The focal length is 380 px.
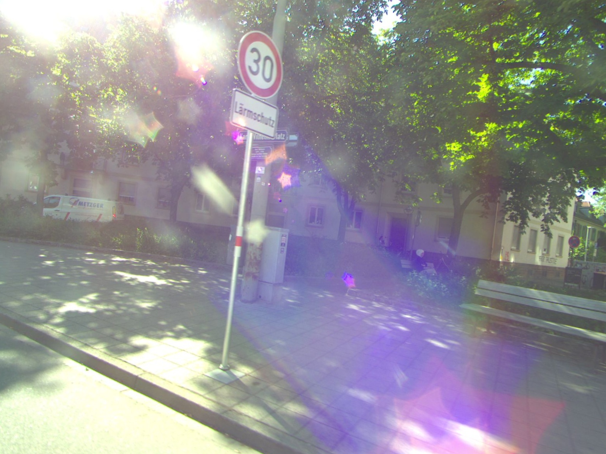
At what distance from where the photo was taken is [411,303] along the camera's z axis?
769 cm

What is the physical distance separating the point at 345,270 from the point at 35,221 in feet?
38.4

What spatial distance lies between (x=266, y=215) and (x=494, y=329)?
4391 millimetres

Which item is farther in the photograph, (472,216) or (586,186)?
(472,216)

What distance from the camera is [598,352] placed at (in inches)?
217

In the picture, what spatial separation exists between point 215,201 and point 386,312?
25.7 metres

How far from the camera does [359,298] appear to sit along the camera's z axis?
8220mm

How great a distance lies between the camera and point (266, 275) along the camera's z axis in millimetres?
6904

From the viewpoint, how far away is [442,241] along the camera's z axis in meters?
26.5

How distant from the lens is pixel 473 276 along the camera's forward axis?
372 inches

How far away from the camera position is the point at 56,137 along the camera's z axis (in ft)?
51.2

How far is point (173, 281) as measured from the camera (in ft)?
26.1

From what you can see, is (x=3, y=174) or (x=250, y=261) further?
(x=3, y=174)

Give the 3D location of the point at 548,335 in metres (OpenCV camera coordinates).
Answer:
(3.92, 1.66, 6.08)

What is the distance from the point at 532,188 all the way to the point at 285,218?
1728 cm

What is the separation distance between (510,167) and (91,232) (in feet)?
39.6

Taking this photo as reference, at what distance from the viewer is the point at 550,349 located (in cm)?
570

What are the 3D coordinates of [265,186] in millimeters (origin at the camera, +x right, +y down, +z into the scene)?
(-669, -697, 6744)

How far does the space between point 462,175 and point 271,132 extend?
5892 millimetres

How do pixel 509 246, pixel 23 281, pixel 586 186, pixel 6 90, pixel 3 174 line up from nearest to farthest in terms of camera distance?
pixel 23 281, pixel 6 90, pixel 586 186, pixel 509 246, pixel 3 174

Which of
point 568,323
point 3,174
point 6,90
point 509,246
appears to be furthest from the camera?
point 3,174

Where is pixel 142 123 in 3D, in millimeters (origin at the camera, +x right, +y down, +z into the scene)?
(-4191, -2603, 9974)

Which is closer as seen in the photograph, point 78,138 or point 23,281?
point 23,281
